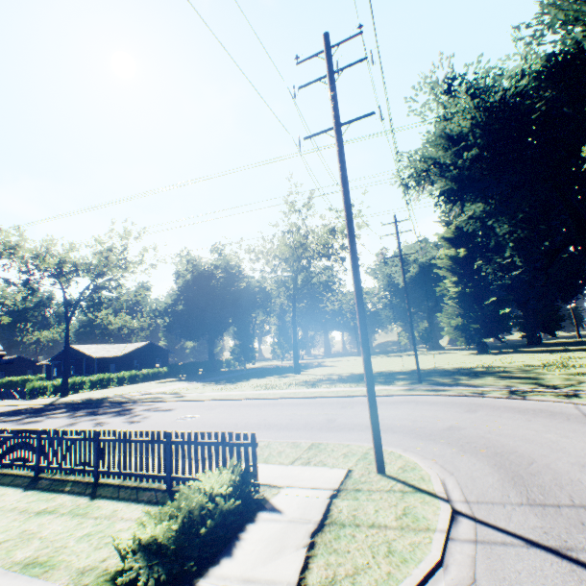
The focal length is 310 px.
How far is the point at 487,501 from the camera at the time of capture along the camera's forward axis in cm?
562

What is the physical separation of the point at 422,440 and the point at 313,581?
6491 mm

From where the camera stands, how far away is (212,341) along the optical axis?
6393 centimetres

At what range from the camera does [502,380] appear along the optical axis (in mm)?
19265

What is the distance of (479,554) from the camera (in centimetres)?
425

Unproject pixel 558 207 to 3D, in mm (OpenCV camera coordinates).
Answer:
(32845, -10613, 38621)

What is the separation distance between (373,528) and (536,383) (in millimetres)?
16719

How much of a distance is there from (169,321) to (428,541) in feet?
197

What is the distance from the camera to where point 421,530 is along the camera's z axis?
4752 mm

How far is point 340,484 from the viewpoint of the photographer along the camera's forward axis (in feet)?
21.5

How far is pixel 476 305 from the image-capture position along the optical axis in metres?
48.5

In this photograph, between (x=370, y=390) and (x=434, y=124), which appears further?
(x=434, y=124)

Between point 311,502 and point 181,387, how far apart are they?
3069 cm

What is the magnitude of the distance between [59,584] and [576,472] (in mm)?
9512

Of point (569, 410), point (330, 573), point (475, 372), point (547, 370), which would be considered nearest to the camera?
point (330, 573)

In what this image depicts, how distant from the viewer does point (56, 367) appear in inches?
2239

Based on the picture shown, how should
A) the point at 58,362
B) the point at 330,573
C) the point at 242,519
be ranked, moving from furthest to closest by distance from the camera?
1. the point at 58,362
2. the point at 242,519
3. the point at 330,573

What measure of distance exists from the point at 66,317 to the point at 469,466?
43.1 metres

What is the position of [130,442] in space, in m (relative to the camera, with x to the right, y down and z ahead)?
(-4.27, 3.91, 7.94)

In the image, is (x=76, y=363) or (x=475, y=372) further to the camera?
(x=76, y=363)

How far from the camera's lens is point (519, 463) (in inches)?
279

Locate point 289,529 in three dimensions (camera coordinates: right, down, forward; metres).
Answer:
(-0.06, 3.93, 5.05)

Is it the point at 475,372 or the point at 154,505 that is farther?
the point at 475,372
